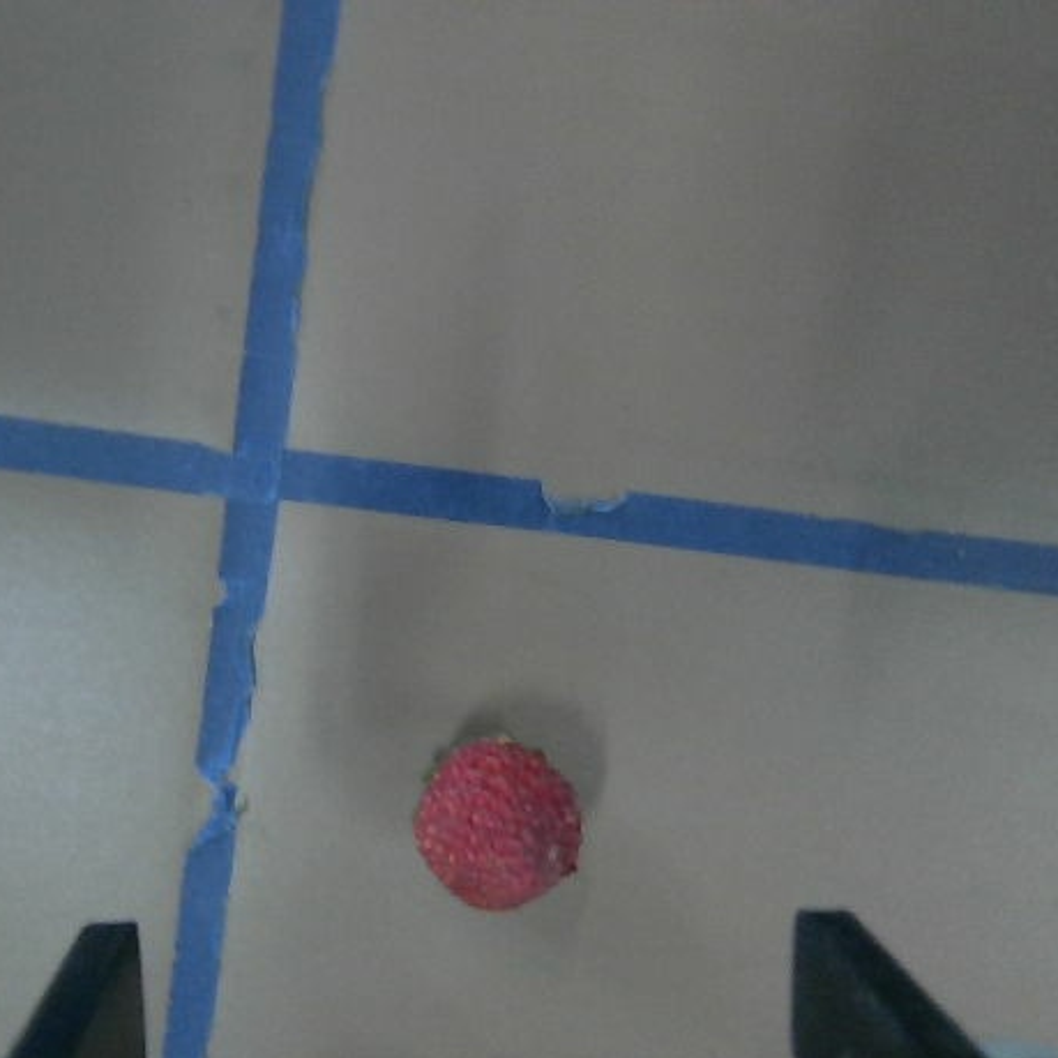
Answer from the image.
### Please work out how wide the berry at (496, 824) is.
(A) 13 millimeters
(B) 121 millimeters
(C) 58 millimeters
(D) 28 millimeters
D

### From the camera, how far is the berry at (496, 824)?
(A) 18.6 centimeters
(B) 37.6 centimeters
A

